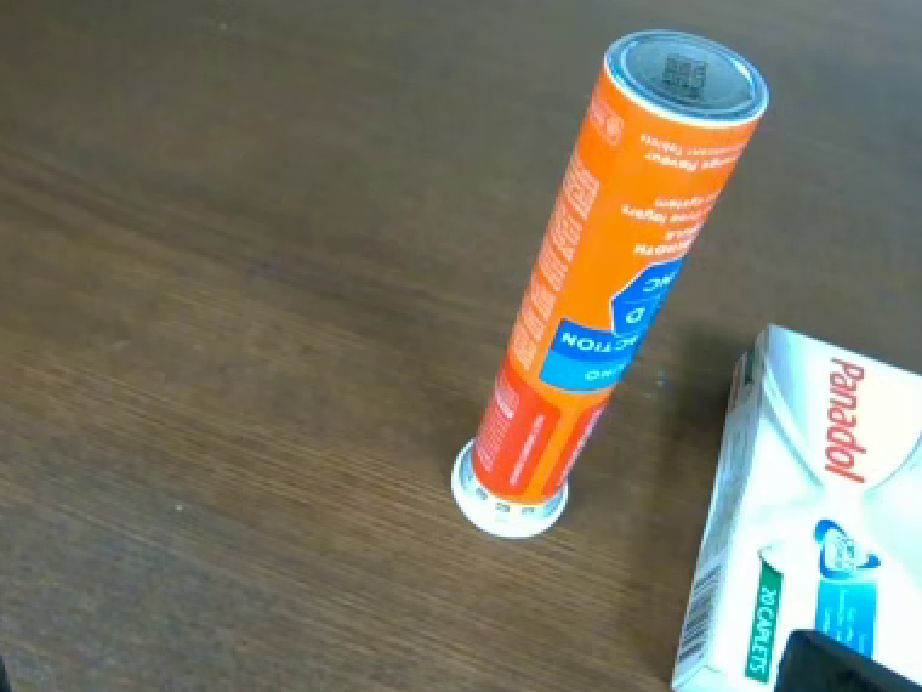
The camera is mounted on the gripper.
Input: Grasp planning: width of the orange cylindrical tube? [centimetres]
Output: 3 cm
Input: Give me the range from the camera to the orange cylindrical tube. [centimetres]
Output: 13 cm
